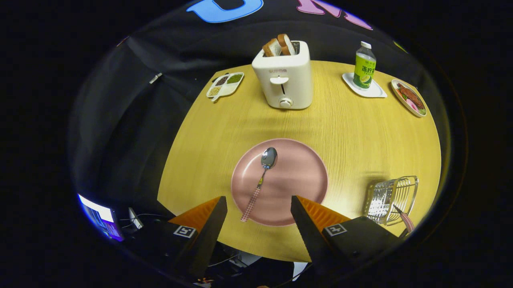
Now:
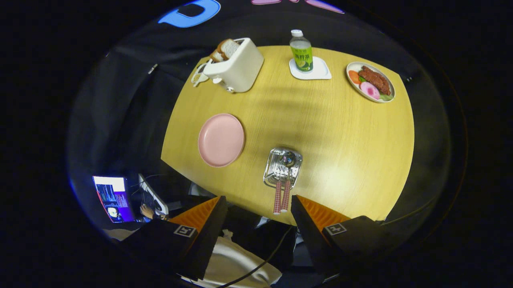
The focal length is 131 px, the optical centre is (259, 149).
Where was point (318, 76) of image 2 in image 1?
[375, 94]
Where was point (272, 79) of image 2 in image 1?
[331, 95]
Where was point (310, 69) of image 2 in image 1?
[369, 85]
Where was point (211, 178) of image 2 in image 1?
[257, 241]
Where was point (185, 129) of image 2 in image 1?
[199, 162]
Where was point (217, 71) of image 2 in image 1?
[285, 64]
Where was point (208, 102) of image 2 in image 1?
[240, 122]
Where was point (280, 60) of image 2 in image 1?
[329, 75]
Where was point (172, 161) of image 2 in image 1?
[176, 208]
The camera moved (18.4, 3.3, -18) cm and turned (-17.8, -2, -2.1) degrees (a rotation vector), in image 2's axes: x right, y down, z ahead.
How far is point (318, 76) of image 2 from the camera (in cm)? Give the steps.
In image 1: (375, 94)
Lens distortion: too large to triangulate
Estimated depth ≈ 34.2 cm
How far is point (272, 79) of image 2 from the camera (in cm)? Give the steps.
In image 1: (331, 95)
Lens distortion: too large to triangulate
Estimated depth ≈ 41.7 cm
